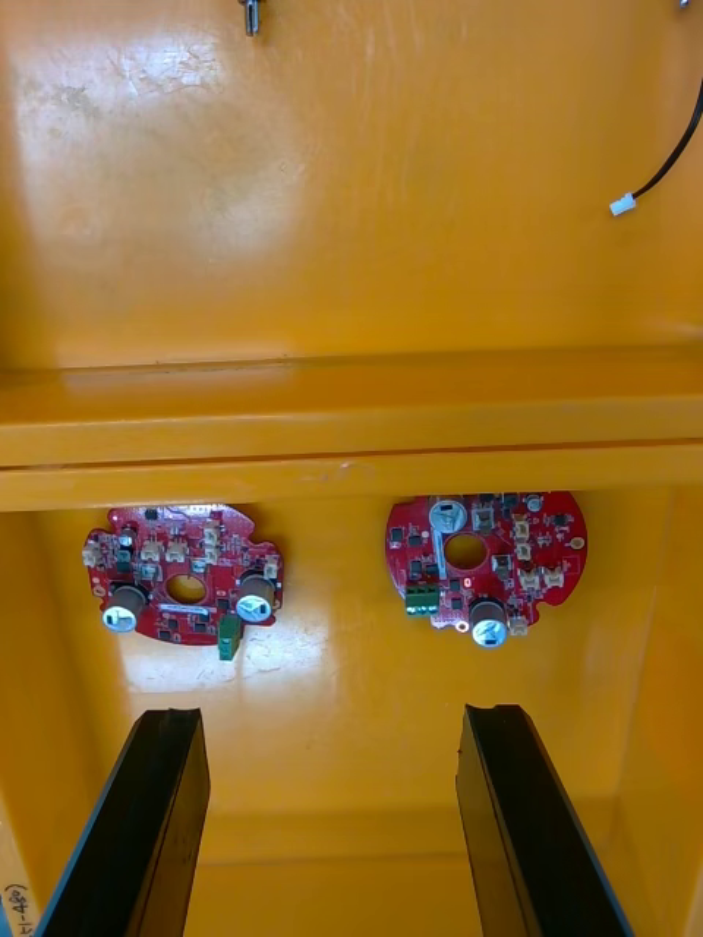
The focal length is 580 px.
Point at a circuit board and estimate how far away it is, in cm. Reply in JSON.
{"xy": [523, 554], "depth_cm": 25.8}
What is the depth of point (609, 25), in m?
0.204
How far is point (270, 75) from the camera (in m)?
0.209
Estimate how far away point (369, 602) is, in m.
0.286
